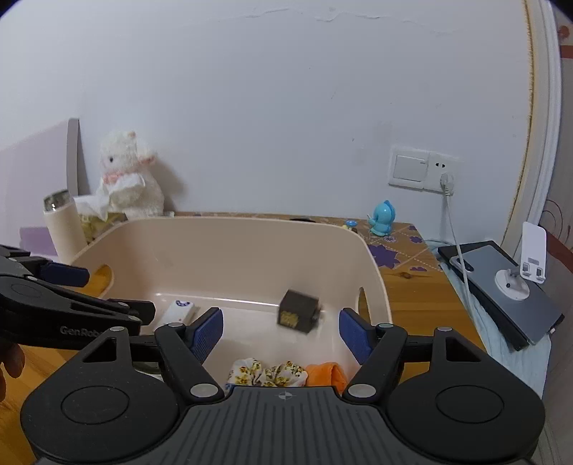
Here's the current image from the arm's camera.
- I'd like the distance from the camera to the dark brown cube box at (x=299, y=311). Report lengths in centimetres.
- 30.0 cm
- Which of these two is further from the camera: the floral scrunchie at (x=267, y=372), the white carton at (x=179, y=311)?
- the white carton
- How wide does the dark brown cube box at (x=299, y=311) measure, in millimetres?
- 51 mm
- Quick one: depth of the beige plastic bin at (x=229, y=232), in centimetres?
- 30.5 cm
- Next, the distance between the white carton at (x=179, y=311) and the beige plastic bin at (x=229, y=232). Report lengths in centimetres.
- 12.0 cm
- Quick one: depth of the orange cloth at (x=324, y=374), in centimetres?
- 23.1 cm
